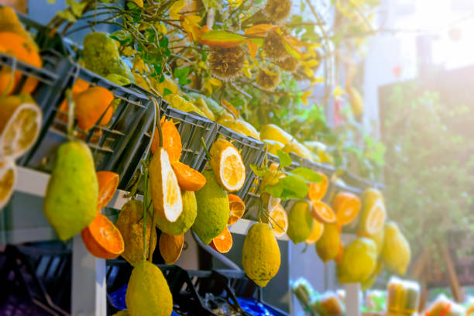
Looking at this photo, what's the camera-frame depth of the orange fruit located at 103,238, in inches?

42.8

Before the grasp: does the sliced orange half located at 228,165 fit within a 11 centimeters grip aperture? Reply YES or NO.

YES

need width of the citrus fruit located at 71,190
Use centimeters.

7.4

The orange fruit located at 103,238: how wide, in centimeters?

6.9

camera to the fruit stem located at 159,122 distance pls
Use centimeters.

113.7

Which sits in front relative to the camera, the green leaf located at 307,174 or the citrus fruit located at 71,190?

citrus fruit

